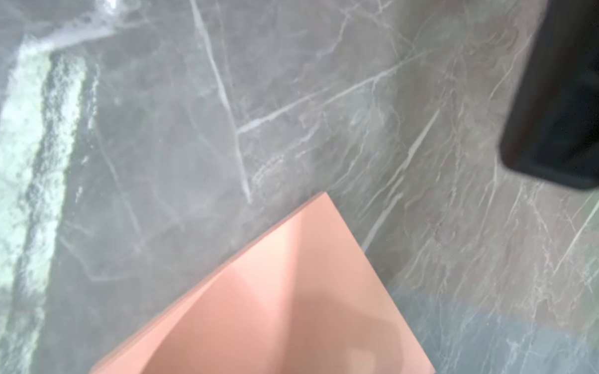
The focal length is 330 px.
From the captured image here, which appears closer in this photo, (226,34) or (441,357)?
(226,34)

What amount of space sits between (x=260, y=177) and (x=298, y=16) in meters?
0.055

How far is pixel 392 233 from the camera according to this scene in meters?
0.129

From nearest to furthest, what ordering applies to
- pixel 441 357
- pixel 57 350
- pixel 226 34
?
1. pixel 57 350
2. pixel 226 34
3. pixel 441 357

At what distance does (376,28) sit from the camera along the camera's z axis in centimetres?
13.3

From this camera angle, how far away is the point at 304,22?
122 mm

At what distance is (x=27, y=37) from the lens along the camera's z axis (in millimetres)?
95

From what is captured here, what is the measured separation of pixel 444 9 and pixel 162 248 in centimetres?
14.5

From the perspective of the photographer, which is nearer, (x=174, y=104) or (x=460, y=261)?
(x=174, y=104)

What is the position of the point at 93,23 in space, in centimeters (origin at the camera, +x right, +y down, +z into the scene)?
(-5.2, -3.9, 10.0)

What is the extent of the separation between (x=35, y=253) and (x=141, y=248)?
0.072ft

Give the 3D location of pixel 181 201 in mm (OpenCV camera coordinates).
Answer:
(-33, 4, 104)

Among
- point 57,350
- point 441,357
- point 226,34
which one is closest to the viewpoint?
point 57,350

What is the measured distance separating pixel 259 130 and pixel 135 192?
39 mm

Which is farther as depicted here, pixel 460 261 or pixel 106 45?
pixel 460 261

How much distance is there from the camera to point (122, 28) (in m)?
0.102

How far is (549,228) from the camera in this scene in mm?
167

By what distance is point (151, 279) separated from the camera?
9.9cm

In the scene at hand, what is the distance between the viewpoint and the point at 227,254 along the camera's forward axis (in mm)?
106

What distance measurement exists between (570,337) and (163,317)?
0.213 meters

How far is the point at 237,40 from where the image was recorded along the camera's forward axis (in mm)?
113

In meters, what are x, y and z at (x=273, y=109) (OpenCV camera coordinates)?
(-0.008, -0.024, 0.115)

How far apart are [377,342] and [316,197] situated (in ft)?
0.170
